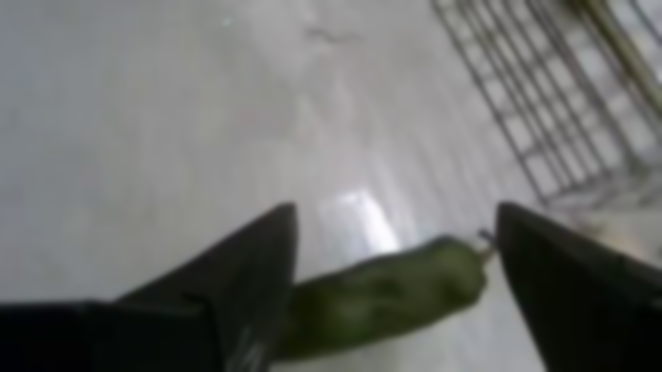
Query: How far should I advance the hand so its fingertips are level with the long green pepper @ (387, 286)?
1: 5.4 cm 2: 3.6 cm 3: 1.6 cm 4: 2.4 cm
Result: 1
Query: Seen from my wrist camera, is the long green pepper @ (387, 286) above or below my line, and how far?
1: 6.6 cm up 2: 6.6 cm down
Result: 2
